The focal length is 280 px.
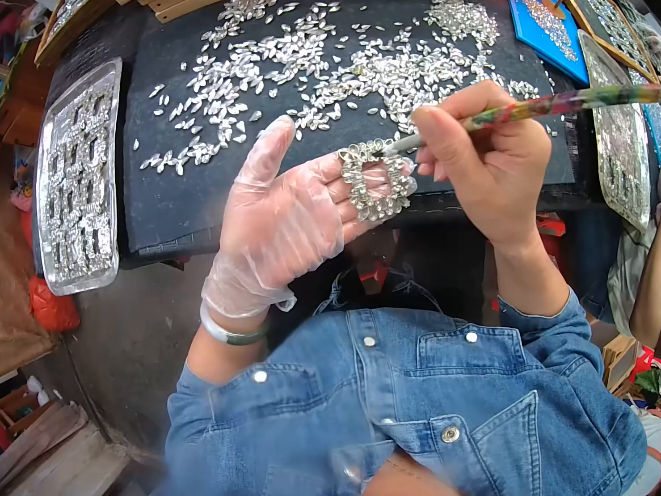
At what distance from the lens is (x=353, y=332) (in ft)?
0.832

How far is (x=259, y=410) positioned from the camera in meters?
0.191

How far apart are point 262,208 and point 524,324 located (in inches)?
11.27

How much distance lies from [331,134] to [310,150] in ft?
0.079

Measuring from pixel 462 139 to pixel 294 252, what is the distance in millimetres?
139

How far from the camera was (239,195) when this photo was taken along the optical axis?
170 millimetres

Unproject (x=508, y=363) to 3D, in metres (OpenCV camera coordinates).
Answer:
(0.155, 0.100, 0.187)

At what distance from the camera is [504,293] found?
9.86 inches

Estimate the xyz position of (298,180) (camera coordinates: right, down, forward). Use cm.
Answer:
(-2.3, -5.0, 19.7)

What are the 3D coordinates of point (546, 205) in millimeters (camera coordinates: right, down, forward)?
(236, -46, 229)

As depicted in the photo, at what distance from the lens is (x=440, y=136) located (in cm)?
12.0

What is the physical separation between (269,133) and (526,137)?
5.91 inches

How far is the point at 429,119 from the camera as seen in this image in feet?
0.382

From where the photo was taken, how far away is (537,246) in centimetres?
16.6

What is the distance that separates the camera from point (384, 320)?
26.5cm

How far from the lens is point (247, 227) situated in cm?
17.5
